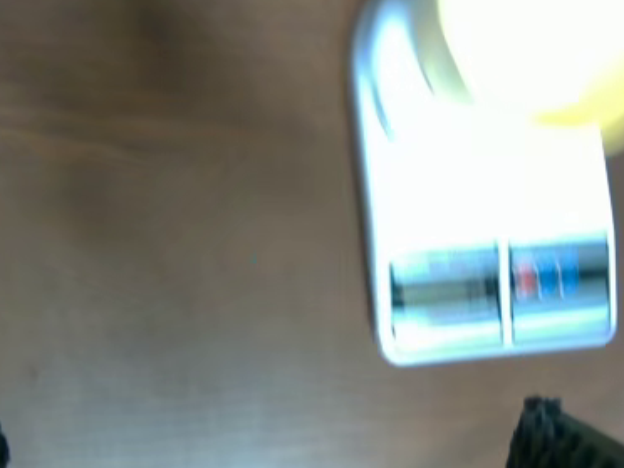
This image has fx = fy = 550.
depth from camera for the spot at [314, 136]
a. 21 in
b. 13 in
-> b
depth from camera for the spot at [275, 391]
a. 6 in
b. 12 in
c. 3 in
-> b
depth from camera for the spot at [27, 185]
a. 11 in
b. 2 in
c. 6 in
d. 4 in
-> a
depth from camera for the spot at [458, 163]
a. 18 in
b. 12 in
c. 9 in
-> b
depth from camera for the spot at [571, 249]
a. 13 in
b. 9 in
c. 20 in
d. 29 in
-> a
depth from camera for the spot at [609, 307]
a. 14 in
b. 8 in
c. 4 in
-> a
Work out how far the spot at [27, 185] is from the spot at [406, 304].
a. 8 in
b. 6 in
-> a
